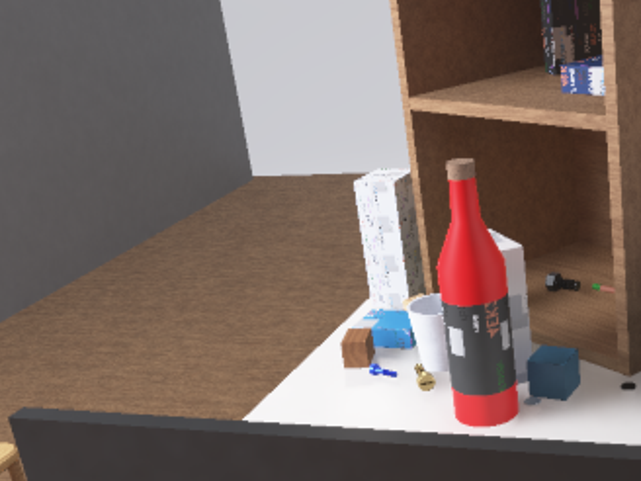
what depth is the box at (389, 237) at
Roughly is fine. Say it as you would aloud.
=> five feet
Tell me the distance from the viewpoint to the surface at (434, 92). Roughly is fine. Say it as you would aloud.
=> five feet
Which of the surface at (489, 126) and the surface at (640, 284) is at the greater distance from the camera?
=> the surface at (489, 126)
